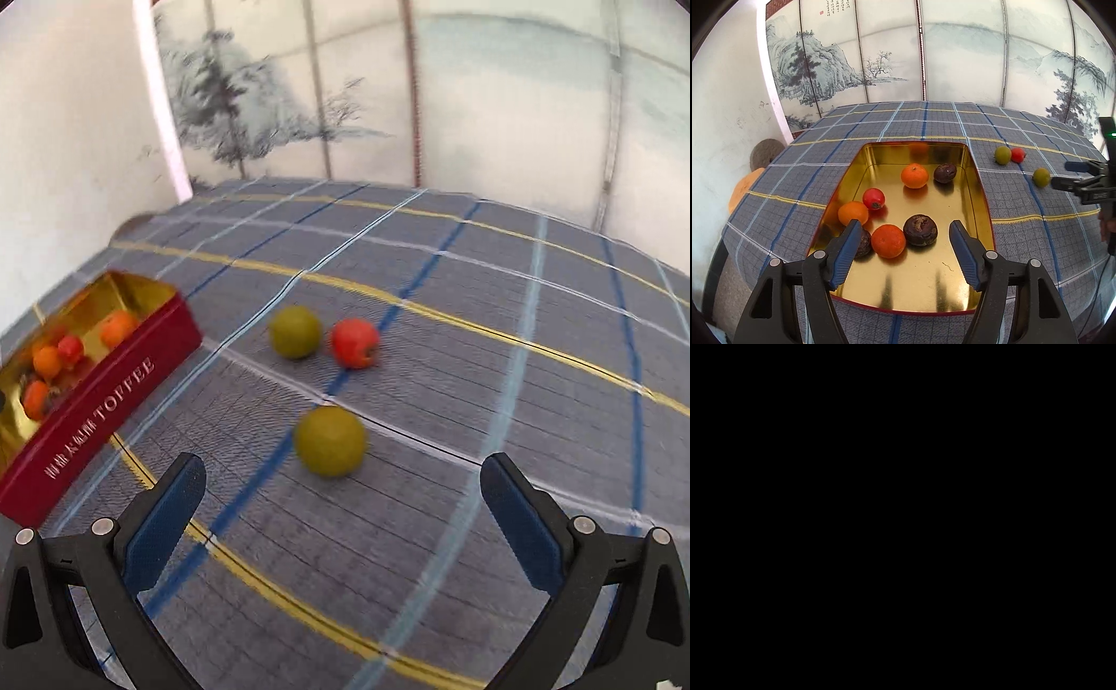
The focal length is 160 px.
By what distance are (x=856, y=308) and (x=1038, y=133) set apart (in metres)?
0.63

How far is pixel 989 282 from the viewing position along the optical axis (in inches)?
2.04

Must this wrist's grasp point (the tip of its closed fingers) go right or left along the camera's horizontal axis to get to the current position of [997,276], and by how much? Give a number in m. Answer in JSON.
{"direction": "right", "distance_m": 0.041}

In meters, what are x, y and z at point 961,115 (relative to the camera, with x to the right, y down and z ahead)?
(0.182, -0.205, 0.475)

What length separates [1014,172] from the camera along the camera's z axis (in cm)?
25.8

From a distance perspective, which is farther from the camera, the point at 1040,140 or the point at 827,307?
the point at 1040,140

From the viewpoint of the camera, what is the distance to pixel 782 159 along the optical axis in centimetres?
37.0

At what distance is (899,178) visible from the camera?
0.27 metres

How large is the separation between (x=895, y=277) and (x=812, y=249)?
9.2 centimetres

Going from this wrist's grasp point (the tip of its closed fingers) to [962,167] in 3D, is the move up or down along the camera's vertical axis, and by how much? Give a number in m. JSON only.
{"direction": "up", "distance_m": 0.054}

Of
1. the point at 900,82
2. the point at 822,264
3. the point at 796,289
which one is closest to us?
the point at 822,264

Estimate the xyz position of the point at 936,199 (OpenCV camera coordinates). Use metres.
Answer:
(0.046, 0.030, 0.231)

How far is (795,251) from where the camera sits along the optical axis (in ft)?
0.57

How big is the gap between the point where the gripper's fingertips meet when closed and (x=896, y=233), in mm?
40

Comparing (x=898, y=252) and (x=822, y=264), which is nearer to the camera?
(x=822, y=264)

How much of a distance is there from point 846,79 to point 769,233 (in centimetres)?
121.9

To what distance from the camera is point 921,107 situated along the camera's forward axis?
21.49 inches

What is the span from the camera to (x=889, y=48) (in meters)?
0.77

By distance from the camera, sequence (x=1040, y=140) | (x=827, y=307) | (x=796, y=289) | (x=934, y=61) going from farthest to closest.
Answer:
1. (x=934, y=61)
2. (x=1040, y=140)
3. (x=796, y=289)
4. (x=827, y=307)

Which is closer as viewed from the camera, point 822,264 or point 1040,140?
point 822,264

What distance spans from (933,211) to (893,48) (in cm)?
100.9

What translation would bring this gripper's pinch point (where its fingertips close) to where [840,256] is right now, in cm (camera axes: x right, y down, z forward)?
(-3.3, 0.5, -5.7)

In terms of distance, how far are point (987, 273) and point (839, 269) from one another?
0.239 feet

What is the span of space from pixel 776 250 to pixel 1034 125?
772 millimetres

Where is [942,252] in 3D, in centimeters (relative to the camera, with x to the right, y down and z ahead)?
(4.4, 8.5, 17.1)

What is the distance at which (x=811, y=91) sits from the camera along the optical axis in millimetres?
1099

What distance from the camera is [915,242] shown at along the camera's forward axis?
0.545 feet
